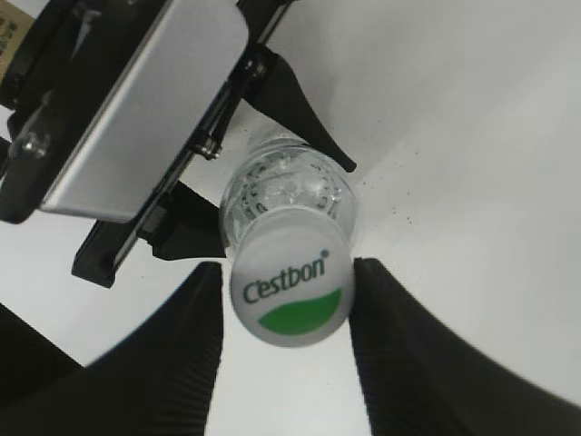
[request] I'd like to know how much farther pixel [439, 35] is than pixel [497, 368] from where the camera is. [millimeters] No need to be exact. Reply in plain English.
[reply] 186 mm.
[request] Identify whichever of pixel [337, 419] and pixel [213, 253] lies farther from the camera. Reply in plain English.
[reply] Pixel [337, 419], by depth.
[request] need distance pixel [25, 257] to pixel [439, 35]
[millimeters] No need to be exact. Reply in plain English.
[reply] Roughly 288 mm in a straight line.
